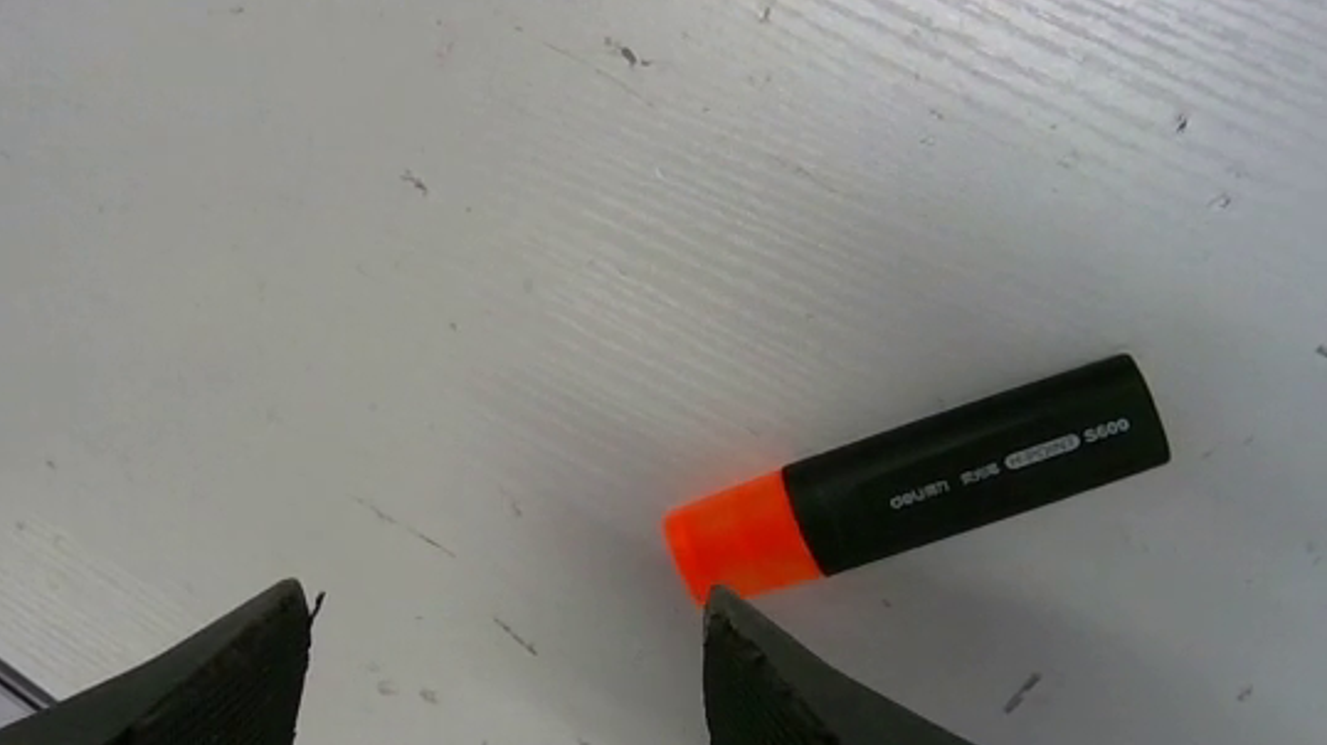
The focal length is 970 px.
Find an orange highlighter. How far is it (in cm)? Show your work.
Location: (1032, 445)
Opposite edges: (677, 562), (1153, 407)
Span in pixels = sqrt((1153 - 677)**2 + (562 - 407)**2) = 501 px
True span ~ 10.3 cm
Distance = focal length * true span / span in pixels = 970 * 10.3 / 501 = 19.9 cm
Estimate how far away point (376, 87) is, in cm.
23.8
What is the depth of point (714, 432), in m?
0.233
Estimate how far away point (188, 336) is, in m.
0.288
